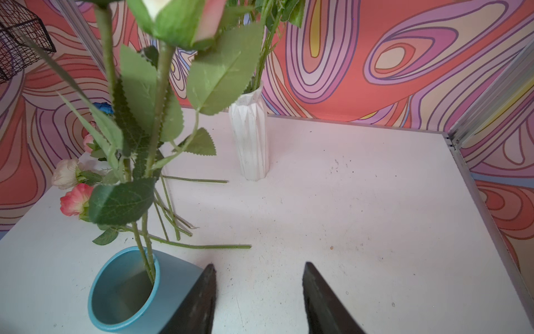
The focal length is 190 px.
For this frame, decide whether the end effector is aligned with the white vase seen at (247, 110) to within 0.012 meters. no
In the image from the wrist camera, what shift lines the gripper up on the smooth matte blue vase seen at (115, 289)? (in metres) Approximately 0.168 meters to the left and 0.130 meters down.
